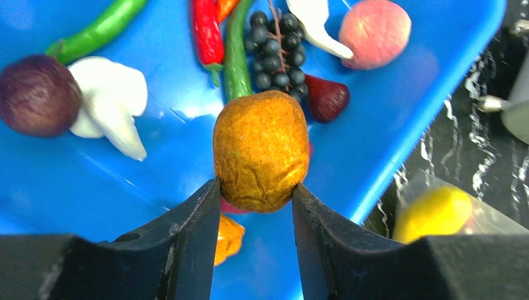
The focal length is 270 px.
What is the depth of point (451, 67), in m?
0.231
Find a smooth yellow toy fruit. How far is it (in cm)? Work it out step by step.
Location: (259, 131)
Edge pixels: (256, 93), (266, 212)
Apparent span = √((266 - 256)² + (212 - 93)²) = 119 px
Physical span ≈ 6.1 cm
Depth = focal length × physical span / apparent span = 270 × 6.1 / 119 = 13.8 cm
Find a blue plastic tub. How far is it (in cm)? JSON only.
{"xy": [76, 189], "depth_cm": 20.8}
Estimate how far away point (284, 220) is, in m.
0.269
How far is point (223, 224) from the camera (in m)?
0.278
